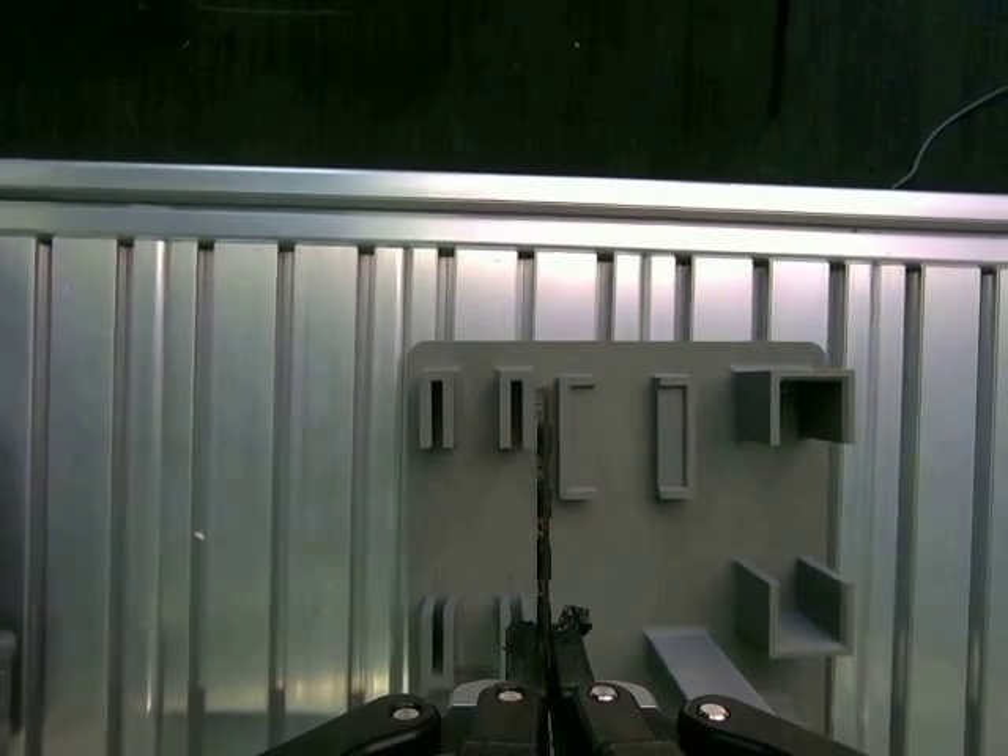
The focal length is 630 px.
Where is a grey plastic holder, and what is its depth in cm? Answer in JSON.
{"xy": [690, 528], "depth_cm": 30.6}
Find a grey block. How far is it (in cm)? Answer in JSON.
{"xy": [807, 402], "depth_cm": 29.9}
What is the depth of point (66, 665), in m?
0.306
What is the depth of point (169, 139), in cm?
109.1
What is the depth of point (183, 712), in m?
0.308
